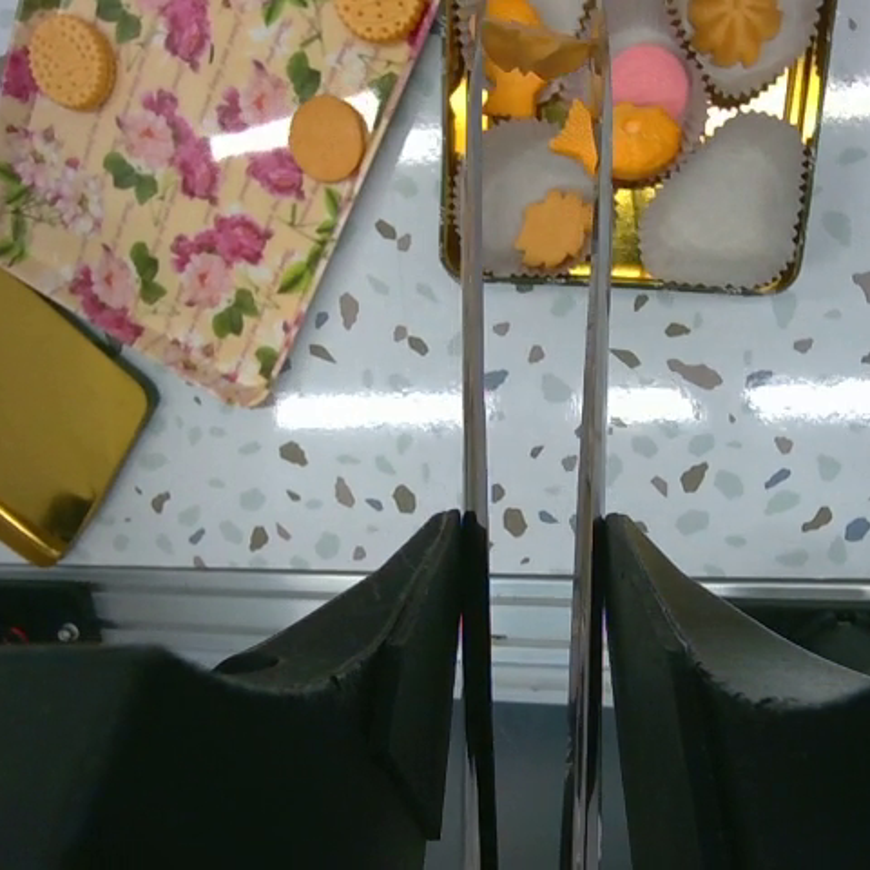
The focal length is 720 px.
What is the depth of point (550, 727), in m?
0.47
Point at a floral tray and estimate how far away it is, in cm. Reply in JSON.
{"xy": [160, 212], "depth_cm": 41.6}
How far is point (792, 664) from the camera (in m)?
0.07
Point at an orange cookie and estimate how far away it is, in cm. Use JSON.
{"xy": [327, 135], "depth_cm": 38.0}
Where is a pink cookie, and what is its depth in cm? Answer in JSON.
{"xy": [647, 77], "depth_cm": 33.9}
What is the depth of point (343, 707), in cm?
5.3
